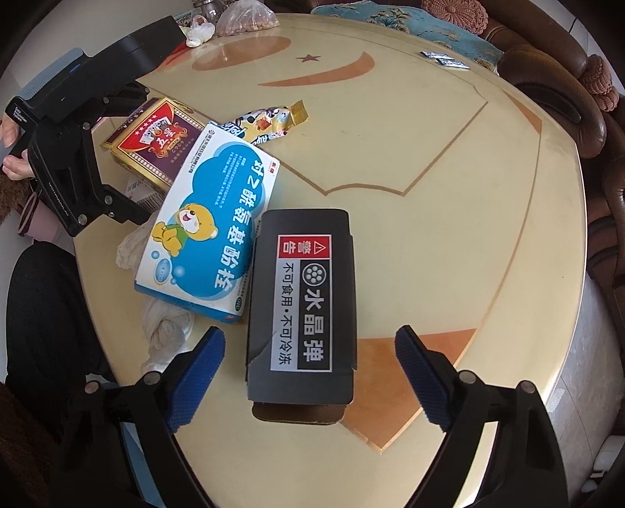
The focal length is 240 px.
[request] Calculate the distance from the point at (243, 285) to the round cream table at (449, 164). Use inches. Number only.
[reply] 7.6
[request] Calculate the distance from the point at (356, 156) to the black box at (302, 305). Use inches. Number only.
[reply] 5.2
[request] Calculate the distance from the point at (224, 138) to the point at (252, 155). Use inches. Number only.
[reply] 0.9
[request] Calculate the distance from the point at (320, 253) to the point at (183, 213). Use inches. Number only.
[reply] 2.9
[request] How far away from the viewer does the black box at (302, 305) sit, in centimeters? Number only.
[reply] 11.2
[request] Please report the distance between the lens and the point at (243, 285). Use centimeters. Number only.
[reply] 12.6
